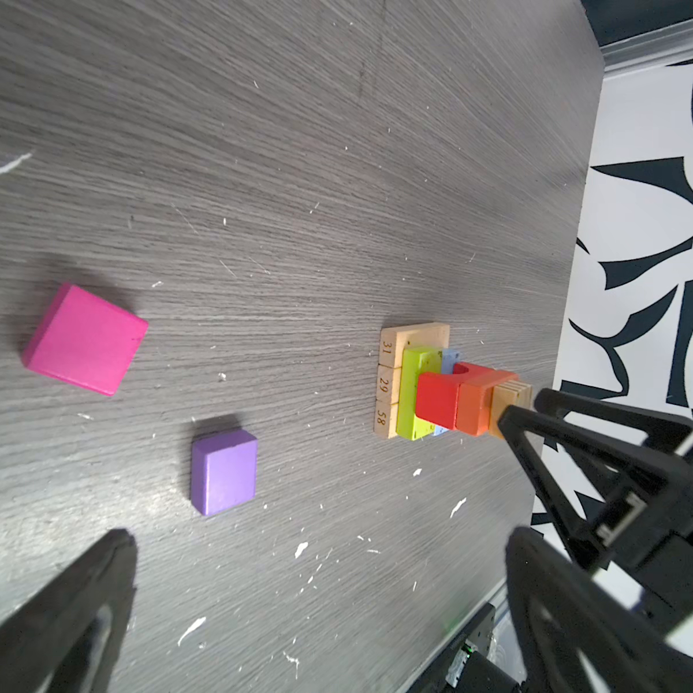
Prompt: If the robot picked up the purple cube seen at column 224, row 471, which horizontal direction would it need to carry it to reach the magenta cube seen at column 83, row 339?
Response: left

Prompt: Judging by the image, which way, down or up, should the magenta cube seen at column 83, row 339 go to reach the purple cube seen at column 224, row 471?
Response: down

